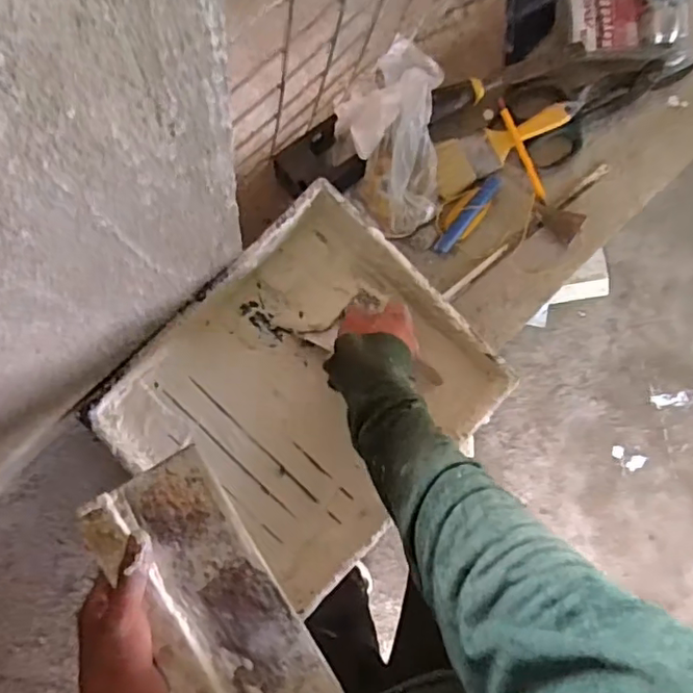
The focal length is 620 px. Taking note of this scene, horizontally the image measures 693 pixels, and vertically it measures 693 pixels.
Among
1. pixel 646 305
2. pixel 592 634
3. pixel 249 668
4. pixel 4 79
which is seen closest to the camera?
pixel 4 79

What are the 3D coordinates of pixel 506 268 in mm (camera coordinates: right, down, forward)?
(183, -89, 711)

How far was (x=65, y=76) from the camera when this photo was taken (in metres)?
0.168

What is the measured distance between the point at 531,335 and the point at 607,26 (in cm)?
80.5

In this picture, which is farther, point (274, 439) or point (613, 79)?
point (613, 79)

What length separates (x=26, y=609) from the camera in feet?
2.054

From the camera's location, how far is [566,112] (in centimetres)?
69.4

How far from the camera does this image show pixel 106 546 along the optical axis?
50.0 cm

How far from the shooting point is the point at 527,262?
708mm

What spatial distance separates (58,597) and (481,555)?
457 millimetres

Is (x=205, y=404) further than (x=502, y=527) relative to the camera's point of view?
Yes

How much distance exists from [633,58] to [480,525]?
59.1cm

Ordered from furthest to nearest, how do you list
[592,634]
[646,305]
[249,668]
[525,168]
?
[646,305]
[525,168]
[249,668]
[592,634]

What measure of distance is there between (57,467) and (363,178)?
0.435 meters

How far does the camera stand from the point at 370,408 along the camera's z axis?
51.5 cm

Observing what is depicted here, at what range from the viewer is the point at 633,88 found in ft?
2.379

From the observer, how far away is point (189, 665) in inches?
19.30

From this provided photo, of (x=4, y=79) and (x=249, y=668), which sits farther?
(x=249, y=668)

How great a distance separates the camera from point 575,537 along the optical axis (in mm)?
1406

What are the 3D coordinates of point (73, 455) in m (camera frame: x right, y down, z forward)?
(-0.272, 0.108, 0.617)

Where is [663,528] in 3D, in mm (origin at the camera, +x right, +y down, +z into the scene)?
(743, 426, 1456)

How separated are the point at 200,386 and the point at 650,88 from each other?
623mm

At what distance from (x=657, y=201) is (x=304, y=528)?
129.0 cm
